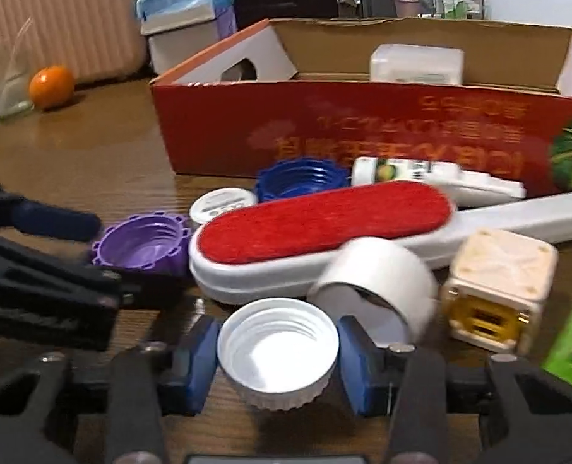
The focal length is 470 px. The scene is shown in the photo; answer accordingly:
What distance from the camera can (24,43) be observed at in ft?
1.828

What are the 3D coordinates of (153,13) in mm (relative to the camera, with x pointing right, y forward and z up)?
(-171, 544, 282)

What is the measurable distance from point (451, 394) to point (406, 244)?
0.397 feet

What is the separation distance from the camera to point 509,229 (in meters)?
0.213

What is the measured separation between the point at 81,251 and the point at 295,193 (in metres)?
0.143

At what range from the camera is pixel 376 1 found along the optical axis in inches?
111.38

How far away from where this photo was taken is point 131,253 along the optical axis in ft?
0.800

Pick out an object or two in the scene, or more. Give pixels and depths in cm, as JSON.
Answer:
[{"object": "white cap", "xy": [278, 351], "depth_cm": 13.5}]

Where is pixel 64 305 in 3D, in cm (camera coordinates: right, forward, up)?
(-7.2, 14.1, -2.5)

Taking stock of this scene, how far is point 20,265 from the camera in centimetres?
14.3

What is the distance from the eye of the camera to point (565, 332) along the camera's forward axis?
0.151m

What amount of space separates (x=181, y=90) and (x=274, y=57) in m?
0.198

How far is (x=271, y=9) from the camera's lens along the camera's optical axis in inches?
179.32

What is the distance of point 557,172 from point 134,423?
261 mm

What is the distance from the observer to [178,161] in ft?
1.098

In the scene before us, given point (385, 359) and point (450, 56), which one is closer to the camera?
point (385, 359)

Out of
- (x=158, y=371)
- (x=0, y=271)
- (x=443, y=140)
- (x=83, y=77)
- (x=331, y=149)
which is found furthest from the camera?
(x=83, y=77)

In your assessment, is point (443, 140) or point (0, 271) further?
point (443, 140)
